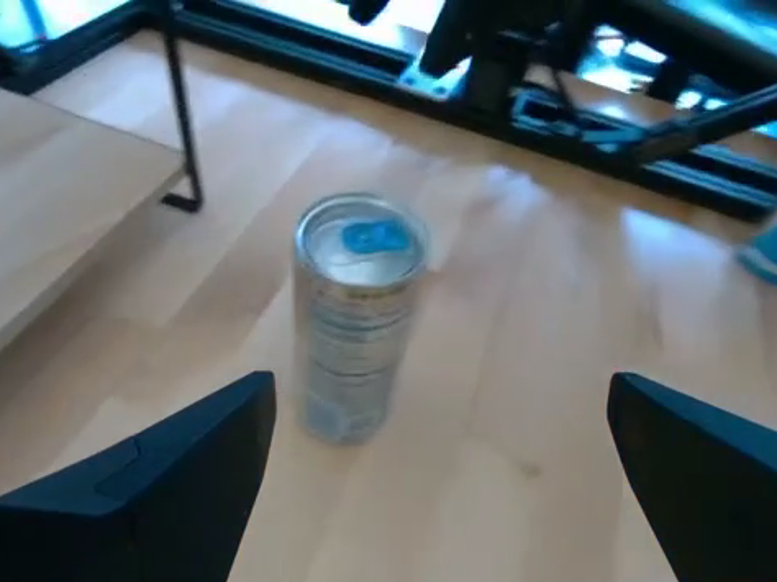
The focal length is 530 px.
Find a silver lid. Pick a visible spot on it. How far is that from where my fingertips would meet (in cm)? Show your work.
Where the fingertips would meet: pixel (440, 392), depth ~ 11.0 cm
Silver lid: pixel (359, 231), depth ~ 20.3 cm
Forward = object depth - fingertip depth = 20.3 - 11.0 = 9.3 cm
Right of the fingertips ~ -2.2 cm
Down from the fingertips ~ -4.5 cm
Straight-line distance = sqrt(forward**2 + right**2 + down**2) = sqrt(9.3**2 + (-2.2)**2 + (-4.5)**2) = 10.6 cm
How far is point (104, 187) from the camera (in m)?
0.327
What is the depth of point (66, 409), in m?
0.280
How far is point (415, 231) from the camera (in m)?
0.207
